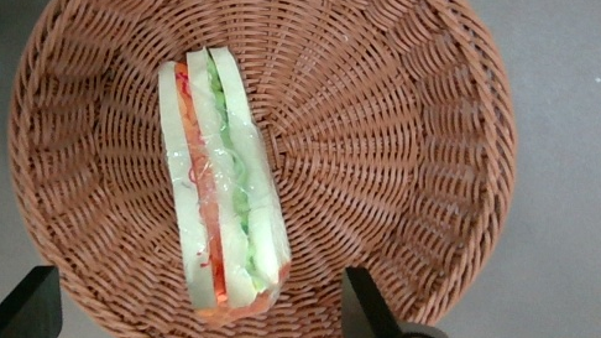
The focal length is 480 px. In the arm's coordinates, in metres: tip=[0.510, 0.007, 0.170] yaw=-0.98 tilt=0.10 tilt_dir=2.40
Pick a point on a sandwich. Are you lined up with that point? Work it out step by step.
Sandwich: pixel (219, 187)
Where the gripper would land: (229, 199)
Error right in the image ≈ -0.006 m
Error up in the image ≈ 0.004 m
Image right, in the arm's axes = (cos(yaw), sin(yaw)) = (cos(-0.98), sin(-0.98)) = (0.557, -0.830)
Image up, in the arm's axes = (-sin(yaw), cos(yaw)) = (0.830, 0.557)
Move = error right * image right + error up * image up = -0.006 * (0.557, -0.830) + 0.004 * (0.830, 0.557) = (0.000, 0.007) m
New position = tip + move = (0.510, 0.007) + (0.000, 0.007) = (0.510, 0.014) m
Length of the move = sqrt(0.000^2 + 0.007^2) = 0.007 m
Lined up (within 0.02 m)? 0.007 < 0.02, so yes
